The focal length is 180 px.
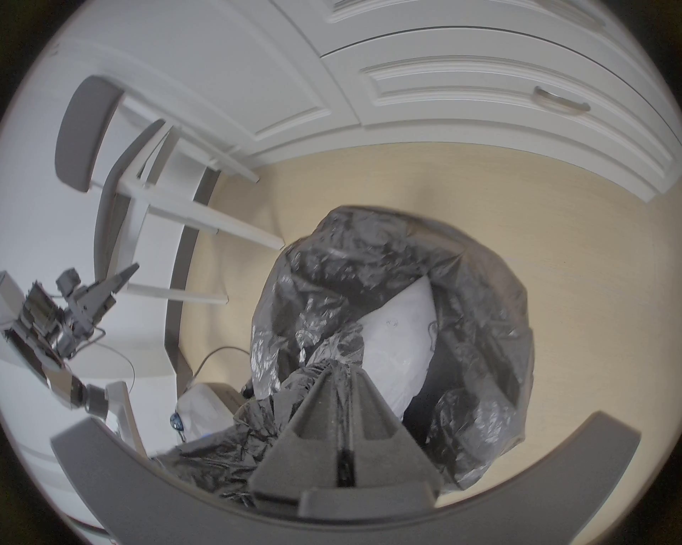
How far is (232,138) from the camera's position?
0.48 m

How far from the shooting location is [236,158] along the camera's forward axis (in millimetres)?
611

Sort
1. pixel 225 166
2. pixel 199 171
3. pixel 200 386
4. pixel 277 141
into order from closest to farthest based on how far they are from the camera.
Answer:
pixel 200 386 → pixel 277 141 → pixel 225 166 → pixel 199 171

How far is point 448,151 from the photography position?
331 mm

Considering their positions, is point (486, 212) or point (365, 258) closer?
point (365, 258)

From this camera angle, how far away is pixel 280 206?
1.841ft

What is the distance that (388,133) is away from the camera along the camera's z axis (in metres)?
0.37

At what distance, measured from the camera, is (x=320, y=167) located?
504 millimetres

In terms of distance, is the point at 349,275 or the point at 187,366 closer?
the point at 349,275

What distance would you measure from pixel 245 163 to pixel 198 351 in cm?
90.2

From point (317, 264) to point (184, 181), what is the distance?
1.17 metres

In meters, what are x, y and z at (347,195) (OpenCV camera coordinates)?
(0.017, -0.195, 0.443)

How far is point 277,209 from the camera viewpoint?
0.56 meters

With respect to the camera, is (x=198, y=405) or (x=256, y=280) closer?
(x=198, y=405)

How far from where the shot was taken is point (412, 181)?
366mm

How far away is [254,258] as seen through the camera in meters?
0.58

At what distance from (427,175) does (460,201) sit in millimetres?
94

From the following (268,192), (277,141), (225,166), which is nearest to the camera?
(277,141)

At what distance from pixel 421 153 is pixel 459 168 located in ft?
0.32

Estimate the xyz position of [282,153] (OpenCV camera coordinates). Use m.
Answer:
(-0.203, -0.416, 0.554)

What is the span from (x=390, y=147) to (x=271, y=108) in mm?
315

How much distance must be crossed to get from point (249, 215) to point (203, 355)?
0.67 m

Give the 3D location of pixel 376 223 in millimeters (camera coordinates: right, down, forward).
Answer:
(25, -34, 122)
